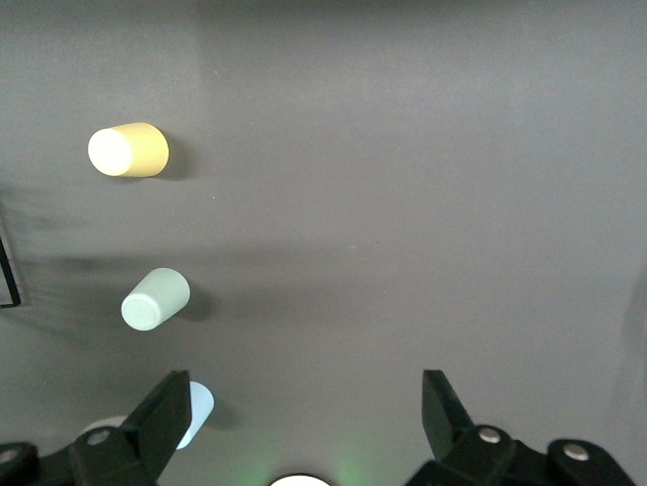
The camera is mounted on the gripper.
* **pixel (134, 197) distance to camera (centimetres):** 59
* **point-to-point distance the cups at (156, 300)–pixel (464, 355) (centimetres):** 47
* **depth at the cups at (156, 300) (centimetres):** 54
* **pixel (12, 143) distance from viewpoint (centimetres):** 57
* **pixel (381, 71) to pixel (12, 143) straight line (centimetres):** 54
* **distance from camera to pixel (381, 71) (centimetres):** 52
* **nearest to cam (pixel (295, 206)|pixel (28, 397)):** pixel (295, 206)
